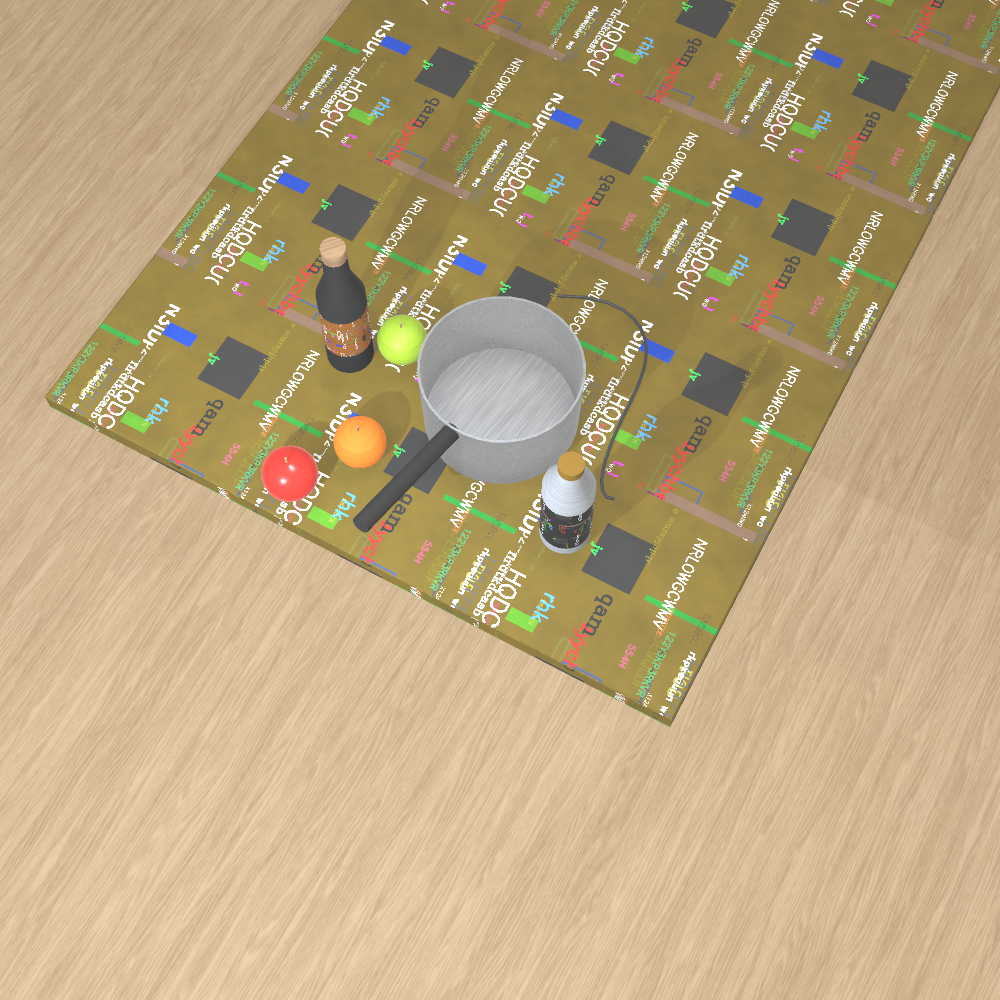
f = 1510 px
[INFO] measured depth of the pot near (493, 396) (metres): 1.90
[INFO] measured depth of the surface at (473, 432) (metres): 1.87
[INFO] deeper of the bottle near (567, 504) and the surface at (351, 571): surface at (351, 571)
[INFO] the surface at (558, 322)-the surface at (688, 743) closer to camera: surface at (558, 322)
